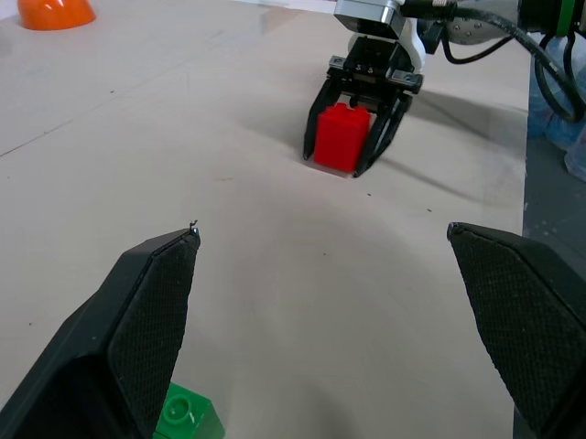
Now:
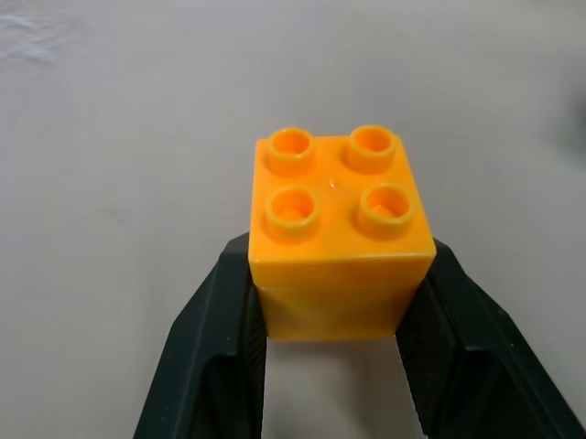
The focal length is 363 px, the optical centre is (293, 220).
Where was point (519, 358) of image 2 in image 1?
on the gripper
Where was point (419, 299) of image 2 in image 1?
on the gripper
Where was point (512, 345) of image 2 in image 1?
on the gripper
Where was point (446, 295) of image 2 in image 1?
on the gripper
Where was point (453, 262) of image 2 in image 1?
on the gripper
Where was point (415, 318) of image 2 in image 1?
on the gripper
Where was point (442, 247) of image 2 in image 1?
on the gripper
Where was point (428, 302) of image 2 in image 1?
on the gripper
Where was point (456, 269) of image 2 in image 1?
on the gripper
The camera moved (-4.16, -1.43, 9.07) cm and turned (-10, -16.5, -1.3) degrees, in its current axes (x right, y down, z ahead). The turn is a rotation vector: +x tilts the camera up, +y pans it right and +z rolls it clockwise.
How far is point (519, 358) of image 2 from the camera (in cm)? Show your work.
Match in image 1: it moves with the camera, so can't triangulate
Estimated depth ≈ 5.8 cm
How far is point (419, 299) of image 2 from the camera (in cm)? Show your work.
Match in image 1: it moves with the camera, so can't triangulate
Estimated depth ≈ 7.0 cm
